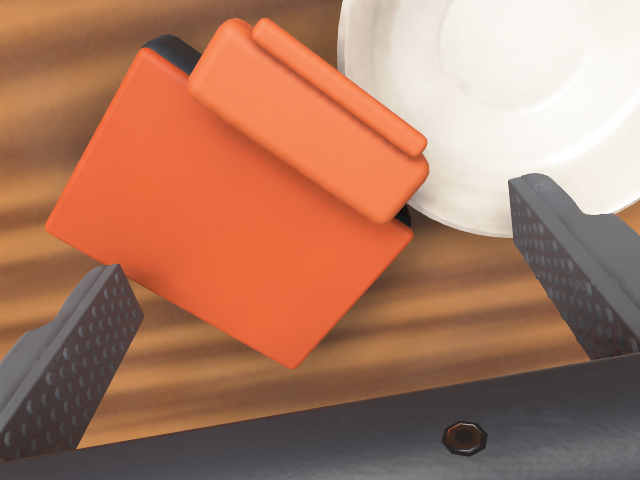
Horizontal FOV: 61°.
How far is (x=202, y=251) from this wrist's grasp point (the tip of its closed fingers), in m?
0.04

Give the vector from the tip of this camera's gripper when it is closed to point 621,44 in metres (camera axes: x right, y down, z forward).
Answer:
(0.093, -0.062, 0.008)

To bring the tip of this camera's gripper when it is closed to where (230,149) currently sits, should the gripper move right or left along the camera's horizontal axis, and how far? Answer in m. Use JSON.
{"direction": "left", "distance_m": 0.024}

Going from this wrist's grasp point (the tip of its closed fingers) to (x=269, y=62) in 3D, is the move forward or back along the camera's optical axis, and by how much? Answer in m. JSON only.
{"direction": "back", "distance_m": 0.028}

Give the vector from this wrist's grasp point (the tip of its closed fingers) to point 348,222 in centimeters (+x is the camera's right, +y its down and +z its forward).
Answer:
(1.1, -0.9, 1.0)

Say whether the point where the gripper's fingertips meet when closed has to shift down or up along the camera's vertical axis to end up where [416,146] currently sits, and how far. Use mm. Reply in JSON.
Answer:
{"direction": "up", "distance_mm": 27}

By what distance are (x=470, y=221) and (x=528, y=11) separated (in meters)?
0.07

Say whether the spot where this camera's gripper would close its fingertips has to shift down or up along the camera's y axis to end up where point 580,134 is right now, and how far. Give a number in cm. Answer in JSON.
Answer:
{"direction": "up", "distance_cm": 3.7}

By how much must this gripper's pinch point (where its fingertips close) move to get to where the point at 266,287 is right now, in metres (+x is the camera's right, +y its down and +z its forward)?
(-0.016, 0.012, 0.021)

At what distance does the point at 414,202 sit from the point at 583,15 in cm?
7.6

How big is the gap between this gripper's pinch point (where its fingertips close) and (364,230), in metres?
0.02

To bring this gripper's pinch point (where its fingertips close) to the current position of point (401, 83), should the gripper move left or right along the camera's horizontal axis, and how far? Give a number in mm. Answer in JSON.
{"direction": "right", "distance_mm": 27}

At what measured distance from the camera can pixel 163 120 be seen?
6.01 inches

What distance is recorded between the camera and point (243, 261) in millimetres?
173

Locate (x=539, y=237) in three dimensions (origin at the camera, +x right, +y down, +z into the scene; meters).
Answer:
(0.051, -0.001, 0.126)

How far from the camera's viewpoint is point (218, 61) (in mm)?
127

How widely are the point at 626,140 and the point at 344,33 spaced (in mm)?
96

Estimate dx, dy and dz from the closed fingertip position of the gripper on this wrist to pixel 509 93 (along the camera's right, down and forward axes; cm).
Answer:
(6.2, -5.0, 1.8)

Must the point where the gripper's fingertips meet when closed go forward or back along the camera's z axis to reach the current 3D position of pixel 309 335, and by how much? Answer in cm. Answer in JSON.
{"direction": "forward", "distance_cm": 3.0}

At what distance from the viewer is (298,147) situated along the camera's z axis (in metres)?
0.14
